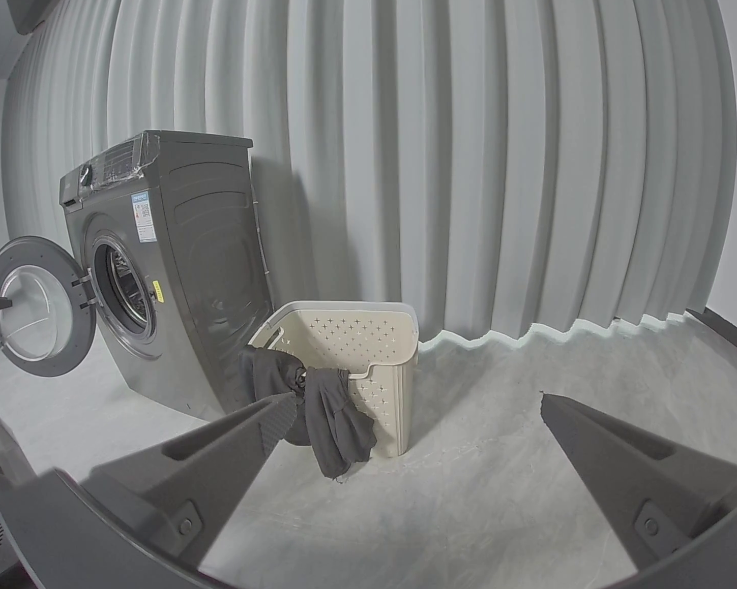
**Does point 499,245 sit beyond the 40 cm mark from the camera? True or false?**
true

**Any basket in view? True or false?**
true

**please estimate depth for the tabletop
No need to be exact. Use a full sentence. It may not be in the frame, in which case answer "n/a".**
n/a

